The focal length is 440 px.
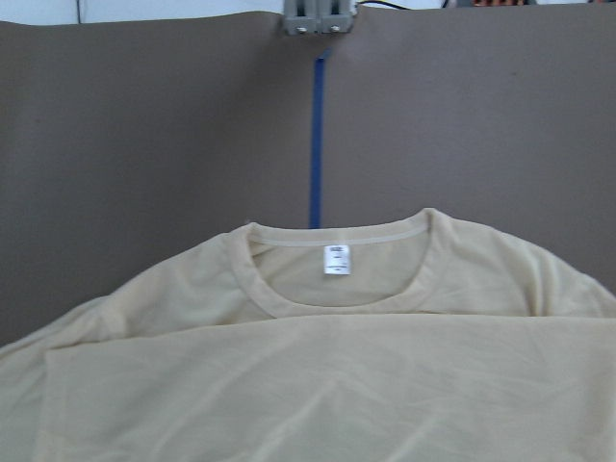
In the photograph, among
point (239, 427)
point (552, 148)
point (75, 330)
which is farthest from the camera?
point (552, 148)

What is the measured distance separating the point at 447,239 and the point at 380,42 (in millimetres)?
208

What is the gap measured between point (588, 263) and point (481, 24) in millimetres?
249

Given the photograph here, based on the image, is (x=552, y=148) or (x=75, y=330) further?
(x=552, y=148)

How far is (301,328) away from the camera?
36.3 centimetres

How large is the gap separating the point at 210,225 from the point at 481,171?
0.245 m

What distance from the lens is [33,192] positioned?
0.415m

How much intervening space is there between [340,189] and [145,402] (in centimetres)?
23.9

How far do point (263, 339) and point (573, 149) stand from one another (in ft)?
1.041

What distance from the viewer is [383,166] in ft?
1.315

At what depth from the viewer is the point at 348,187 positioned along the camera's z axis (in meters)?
0.397

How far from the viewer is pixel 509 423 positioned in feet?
1.088

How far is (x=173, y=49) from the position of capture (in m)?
0.452

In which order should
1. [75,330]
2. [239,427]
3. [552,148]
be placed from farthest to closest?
[552,148] > [75,330] > [239,427]

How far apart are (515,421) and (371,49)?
13.77 inches

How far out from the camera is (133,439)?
0.346m

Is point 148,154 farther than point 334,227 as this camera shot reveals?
Yes

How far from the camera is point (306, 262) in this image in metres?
0.379

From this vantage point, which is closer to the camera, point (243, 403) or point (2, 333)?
point (243, 403)

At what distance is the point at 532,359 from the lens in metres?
0.344

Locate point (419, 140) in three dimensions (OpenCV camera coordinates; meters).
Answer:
(0.100, -0.082, 0.406)

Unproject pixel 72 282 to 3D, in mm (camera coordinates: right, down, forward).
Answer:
(-206, 46, 388)

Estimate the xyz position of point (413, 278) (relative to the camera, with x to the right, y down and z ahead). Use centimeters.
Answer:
(8.6, 4.1, 36.9)
